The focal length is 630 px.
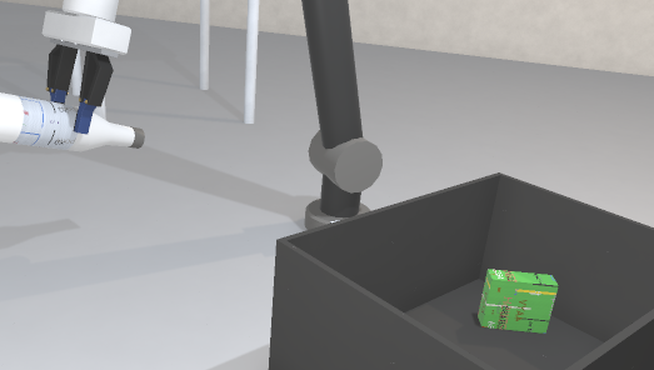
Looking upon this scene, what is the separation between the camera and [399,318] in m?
0.543

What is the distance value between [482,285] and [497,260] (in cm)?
4.4

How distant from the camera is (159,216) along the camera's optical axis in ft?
3.526

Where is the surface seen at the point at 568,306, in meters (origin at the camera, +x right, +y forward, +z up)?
(0.321, 0.867, -0.163)

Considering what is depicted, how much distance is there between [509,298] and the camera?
0.826 m

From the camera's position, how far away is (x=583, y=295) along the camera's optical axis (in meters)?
0.849

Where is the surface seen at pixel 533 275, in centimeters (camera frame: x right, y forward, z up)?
(26.5, 83.5, -11.7)

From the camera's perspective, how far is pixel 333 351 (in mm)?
621

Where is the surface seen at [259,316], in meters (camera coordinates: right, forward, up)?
(-0.089, 0.821, -0.173)

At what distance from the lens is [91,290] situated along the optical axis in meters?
0.839

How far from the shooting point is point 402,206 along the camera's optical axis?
775 millimetres

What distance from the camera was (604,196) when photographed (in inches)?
53.28

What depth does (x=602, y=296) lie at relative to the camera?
2.723 feet
